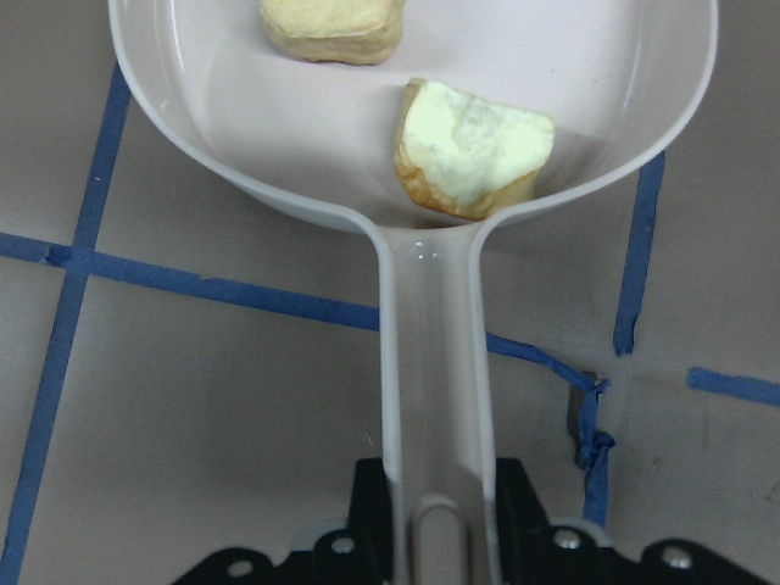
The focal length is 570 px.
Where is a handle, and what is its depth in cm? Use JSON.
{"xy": [436, 417], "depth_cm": 15.0}
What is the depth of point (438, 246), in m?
0.161
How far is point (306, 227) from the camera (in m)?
0.248
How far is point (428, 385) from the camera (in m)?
0.153
